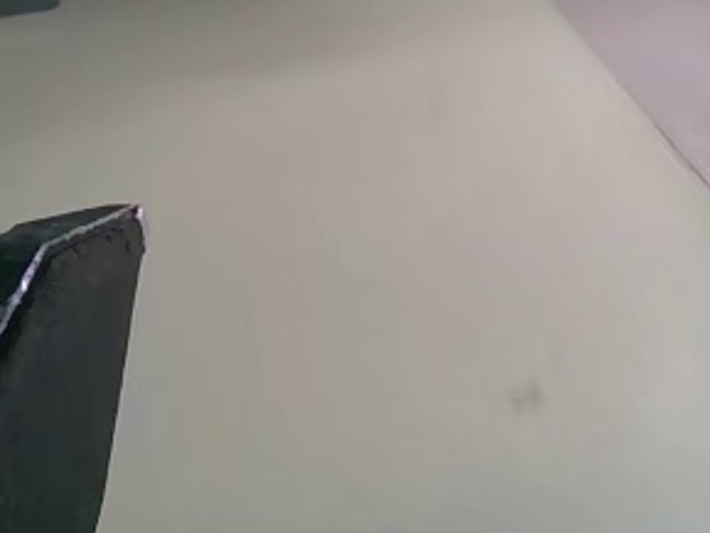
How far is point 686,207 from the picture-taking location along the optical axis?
35.9 cm

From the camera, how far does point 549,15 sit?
17.62 inches

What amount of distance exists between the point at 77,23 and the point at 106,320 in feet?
1.180

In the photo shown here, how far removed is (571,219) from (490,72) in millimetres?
93

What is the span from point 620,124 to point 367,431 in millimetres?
184

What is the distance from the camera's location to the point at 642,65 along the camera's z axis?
0.422 meters

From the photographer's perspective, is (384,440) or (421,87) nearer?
(384,440)

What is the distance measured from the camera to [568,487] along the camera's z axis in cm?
27.3

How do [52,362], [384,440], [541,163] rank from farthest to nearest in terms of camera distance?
[541,163]
[384,440]
[52,362]

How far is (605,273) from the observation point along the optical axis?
0.334 m

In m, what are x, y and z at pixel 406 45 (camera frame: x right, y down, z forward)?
(0.023, -0.098, 0.425)

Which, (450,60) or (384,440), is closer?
(384,440)

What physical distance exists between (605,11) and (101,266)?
40.8cm

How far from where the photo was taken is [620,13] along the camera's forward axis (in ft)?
1.480

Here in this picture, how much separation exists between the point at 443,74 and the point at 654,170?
0.321 feet

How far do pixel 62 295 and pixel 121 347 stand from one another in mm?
19

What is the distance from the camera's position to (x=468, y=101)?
39.9cm

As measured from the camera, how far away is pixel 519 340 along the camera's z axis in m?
0.310

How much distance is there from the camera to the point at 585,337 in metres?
0.311

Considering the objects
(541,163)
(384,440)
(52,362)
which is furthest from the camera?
(541,163)

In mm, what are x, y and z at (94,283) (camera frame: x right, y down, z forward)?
(-23, 1, 87)

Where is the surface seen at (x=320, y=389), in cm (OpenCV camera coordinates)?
(-1.0, 3.6, 29.3)
